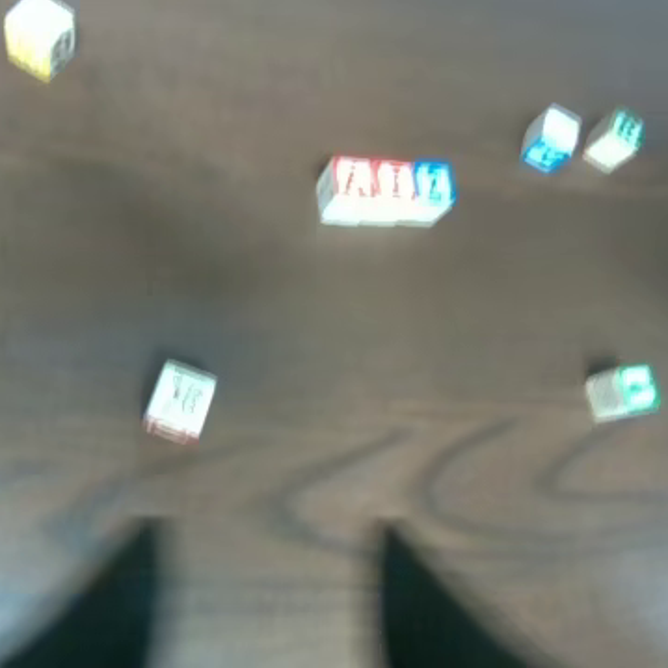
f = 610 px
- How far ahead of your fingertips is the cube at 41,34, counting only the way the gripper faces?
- approx. 33.7 cm
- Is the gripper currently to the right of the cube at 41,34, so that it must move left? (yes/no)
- yes
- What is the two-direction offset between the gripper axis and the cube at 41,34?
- left 13.6 cm, up 7.5 cm
